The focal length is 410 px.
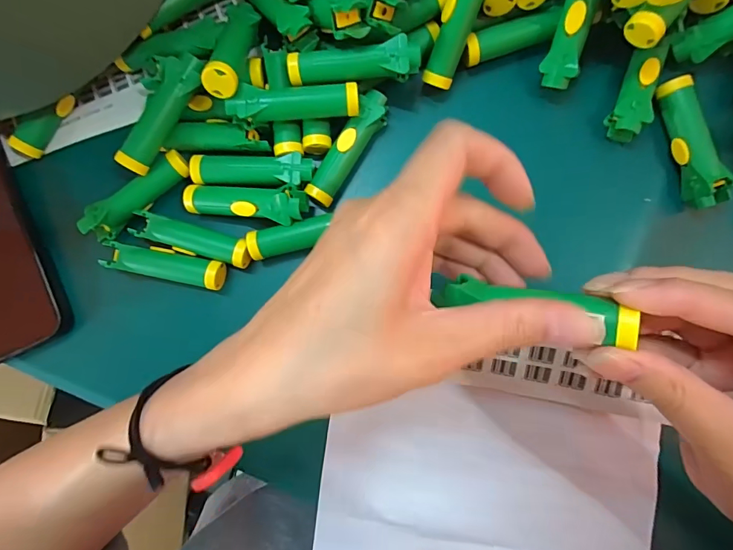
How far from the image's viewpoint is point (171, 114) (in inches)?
10.42

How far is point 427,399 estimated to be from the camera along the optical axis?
26.2 cm

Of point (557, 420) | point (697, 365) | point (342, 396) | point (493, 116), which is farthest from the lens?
point (493, 116)

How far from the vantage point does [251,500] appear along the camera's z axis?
0.317 meters

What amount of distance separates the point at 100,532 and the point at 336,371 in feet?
0.597

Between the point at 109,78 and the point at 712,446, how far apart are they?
39.7 centimetres

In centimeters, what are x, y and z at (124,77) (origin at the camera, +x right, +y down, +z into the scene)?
(-17.5, -14.3, 29.9)

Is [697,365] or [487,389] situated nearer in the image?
[697,365]

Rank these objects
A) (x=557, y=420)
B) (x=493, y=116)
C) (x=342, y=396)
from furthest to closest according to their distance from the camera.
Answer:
1. (x=493, y=116)
2. (x=557, y=420)
3. (x=342, y=396)

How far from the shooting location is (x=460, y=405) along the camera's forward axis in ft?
0.865

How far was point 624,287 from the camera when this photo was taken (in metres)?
0.149

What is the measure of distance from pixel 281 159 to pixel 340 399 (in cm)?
18.1

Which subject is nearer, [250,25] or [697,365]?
[697,365]

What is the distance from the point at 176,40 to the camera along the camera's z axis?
27.6 centimetres

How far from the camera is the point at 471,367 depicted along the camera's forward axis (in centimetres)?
25.9

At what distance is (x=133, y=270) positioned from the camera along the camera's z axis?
0.901 ft

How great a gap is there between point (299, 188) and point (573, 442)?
23.5 cm

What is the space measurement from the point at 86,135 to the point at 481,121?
0.943 feet

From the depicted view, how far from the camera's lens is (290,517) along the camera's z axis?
1.053 ft

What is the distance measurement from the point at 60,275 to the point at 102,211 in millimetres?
64

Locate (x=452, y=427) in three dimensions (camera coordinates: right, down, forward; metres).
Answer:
(0.055, 0.097, 0.265)

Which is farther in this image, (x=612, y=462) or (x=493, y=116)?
(x=493, y=116)

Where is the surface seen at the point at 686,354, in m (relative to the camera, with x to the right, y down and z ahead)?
(0.138, 0.034, 0.180)
